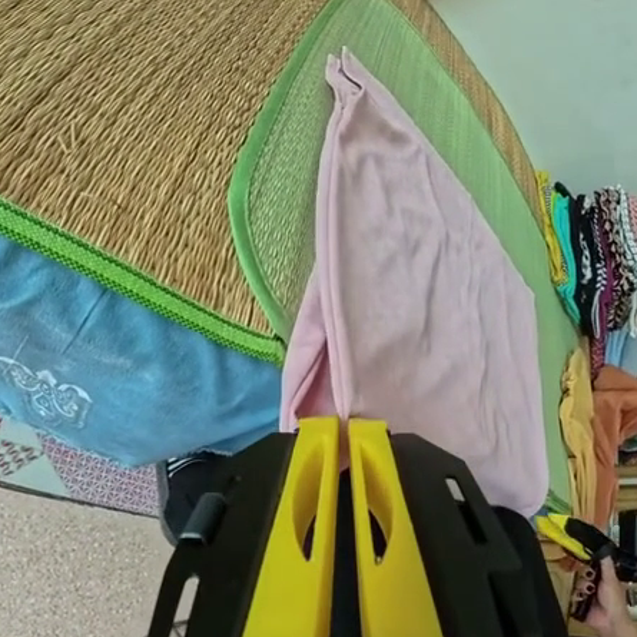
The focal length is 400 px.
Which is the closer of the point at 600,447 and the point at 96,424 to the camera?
the point at 96,424

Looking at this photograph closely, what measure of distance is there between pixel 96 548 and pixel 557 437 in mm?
957

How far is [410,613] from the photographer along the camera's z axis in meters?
0.056

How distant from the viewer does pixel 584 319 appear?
104.6 cm

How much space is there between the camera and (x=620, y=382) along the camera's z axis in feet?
3.783

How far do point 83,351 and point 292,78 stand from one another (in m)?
0.299

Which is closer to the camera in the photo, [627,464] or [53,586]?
[53,586]

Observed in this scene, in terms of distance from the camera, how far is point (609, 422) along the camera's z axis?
111.1 cm

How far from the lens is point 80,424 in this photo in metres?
0.309

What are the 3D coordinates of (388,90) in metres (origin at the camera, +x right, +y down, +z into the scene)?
(0.087, -0.312, 0.512)

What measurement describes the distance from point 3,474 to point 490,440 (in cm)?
72.9

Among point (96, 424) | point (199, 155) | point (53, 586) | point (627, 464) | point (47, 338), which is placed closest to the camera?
point (47, 338)

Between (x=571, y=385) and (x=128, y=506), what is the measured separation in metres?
0.999

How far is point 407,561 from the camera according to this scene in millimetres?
67

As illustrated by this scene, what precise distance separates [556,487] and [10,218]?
89.9 cm

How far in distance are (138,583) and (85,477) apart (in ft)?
0.741

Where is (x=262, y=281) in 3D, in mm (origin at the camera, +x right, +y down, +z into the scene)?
(-35, -24, 256)

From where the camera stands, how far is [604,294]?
0.917m

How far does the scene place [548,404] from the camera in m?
0.749

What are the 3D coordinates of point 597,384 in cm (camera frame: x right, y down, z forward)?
(97.7, 17.5, 120.2)

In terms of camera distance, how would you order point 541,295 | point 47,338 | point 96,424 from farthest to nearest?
point 541,295 > point 96,424 > point 47,338

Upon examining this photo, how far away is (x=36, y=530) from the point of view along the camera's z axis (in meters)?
0.509

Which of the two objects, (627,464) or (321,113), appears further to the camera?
(627,464)
